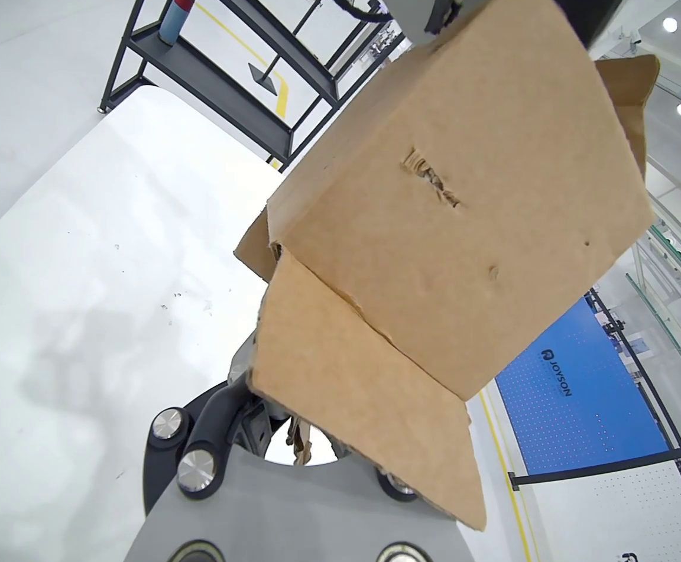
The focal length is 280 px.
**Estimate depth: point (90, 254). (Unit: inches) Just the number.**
9.7

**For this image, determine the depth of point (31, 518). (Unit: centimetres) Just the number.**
14.6

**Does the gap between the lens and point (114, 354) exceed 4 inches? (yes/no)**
yes

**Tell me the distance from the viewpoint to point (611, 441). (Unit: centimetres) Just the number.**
192.3

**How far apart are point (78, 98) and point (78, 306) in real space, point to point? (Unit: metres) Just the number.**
1.471

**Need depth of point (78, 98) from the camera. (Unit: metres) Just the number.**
1.076

